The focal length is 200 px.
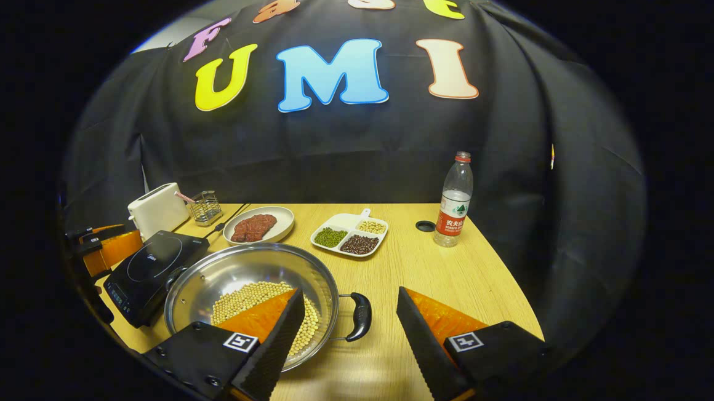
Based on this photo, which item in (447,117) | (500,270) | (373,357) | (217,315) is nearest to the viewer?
(373,357)

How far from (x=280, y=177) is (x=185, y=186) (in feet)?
1.777

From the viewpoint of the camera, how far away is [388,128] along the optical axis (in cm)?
57.4

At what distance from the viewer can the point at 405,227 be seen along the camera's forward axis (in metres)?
0.506

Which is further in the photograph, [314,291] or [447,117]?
[447,117]

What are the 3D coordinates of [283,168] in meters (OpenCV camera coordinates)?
(-0.254, -0.130, 0.646)

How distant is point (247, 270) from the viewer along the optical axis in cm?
30.8

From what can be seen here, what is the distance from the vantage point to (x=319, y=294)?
256 mm

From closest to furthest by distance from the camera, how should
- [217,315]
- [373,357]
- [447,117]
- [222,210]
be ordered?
[373,357], [217,315], [447,117], [222,210]

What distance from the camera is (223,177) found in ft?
2.201

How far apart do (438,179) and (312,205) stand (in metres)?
0.437

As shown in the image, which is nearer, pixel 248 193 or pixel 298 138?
pixel 298 138

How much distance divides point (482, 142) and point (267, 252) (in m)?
0.715

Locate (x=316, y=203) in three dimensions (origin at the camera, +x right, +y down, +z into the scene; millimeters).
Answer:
(-141, 13, 681)

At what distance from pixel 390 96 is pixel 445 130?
0.209 metres

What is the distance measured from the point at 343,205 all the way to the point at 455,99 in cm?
55.6

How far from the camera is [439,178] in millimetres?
619

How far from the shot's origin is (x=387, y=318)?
24.8 cm

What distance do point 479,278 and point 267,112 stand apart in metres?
0.795

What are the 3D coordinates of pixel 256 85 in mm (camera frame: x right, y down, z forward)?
(-351, -472, 522)

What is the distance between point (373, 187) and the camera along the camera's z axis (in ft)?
2.137

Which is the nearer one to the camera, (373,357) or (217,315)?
(373,357)

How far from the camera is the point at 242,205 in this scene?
2.100ft
